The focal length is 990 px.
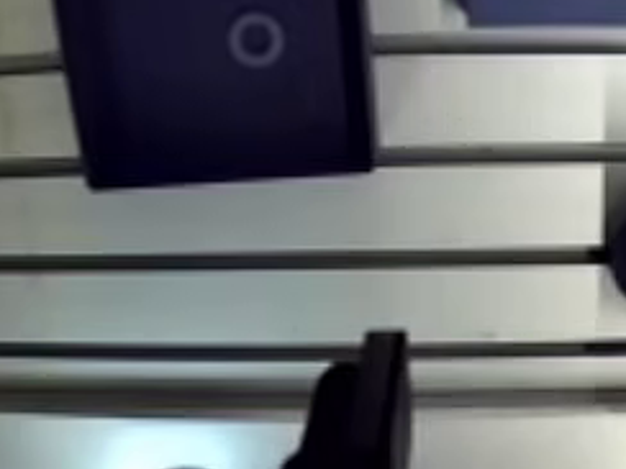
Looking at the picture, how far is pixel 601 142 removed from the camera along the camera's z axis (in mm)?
411

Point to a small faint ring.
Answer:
(257, 42)

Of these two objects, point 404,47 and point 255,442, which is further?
point 255,442

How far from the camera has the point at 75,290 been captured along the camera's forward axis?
47.9 cm

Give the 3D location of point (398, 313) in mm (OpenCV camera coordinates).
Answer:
(40, 37, 460)

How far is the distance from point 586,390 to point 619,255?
79 mm

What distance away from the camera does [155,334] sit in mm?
483

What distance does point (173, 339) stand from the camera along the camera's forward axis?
1.585ft

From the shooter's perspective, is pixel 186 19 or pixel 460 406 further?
pixel 460 406

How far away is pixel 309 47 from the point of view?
15.91 inches

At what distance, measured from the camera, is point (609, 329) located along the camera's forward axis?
44.9 centimetres

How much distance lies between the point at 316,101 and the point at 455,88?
5.9cm

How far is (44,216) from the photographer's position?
0.464 meters

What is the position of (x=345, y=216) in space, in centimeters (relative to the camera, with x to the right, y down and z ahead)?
(1.4, -0.8, 44.2)

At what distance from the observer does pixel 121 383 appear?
19.70 inches

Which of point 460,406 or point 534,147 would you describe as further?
point 460,406

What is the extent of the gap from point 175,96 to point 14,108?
8.2cm

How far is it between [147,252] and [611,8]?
0.786 ft
